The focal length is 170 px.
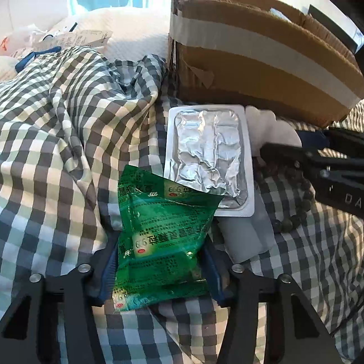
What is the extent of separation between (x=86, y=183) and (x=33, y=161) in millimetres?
39

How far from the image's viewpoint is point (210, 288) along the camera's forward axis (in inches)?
3.05

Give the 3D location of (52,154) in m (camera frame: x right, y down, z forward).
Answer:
(-0.079, -0.018, 0.083)

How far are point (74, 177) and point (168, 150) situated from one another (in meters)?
0.072

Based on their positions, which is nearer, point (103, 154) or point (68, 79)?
point (103, 154)

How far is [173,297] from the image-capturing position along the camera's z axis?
8.6cm

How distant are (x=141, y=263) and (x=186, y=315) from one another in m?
0.050

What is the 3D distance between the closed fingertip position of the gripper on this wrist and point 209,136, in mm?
85

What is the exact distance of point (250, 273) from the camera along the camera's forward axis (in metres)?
0.074

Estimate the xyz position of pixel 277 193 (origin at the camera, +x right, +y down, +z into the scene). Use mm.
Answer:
(91, 9, 145)

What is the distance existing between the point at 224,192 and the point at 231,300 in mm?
68

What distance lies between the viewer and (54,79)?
0.432 ft

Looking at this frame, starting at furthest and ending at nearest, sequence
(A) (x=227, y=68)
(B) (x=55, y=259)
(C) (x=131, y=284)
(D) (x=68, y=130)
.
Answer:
(A) (x=227, y=68) → (D) (x=68, y=130) → (C) (x=131, y=284) → (B) (x=55, y=259)

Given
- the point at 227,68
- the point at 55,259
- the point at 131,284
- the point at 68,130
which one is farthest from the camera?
the point at 227,68

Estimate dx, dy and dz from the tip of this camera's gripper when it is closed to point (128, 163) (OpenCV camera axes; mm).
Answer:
(-28, -58, 11)

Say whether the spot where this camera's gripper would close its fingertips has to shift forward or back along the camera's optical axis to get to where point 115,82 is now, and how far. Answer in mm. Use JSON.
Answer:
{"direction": "forward", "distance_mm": 31}

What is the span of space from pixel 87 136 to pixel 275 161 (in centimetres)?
15.1

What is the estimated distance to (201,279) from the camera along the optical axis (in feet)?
0.306

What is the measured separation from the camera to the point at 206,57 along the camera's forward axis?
12.7 centimetres

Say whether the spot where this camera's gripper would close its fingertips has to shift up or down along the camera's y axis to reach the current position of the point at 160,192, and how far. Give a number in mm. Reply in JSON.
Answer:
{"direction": "up", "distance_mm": 36}

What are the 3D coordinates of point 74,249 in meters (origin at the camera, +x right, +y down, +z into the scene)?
(-0.055, 0.035, 0.072)

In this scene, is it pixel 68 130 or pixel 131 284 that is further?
pixel 68 130

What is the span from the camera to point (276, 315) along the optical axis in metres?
0.050

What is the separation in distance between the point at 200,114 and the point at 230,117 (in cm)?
2.5

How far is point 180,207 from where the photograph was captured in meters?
0.099

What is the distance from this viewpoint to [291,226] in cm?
12.9
